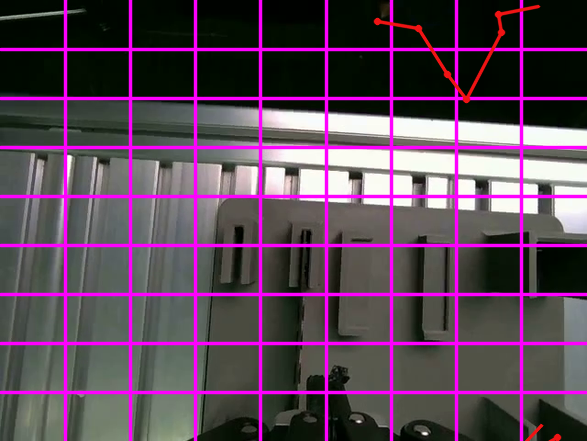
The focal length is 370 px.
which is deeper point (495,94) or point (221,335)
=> Point (495,94).
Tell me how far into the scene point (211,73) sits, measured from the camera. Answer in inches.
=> 40.1 inches.
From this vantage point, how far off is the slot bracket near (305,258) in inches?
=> 7.5 inches.
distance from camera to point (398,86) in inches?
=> 40.3 inches.
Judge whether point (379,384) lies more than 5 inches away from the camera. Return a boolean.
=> True
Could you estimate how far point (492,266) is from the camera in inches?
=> 8.3 inches.
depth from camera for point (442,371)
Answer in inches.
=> 8.3 inches.
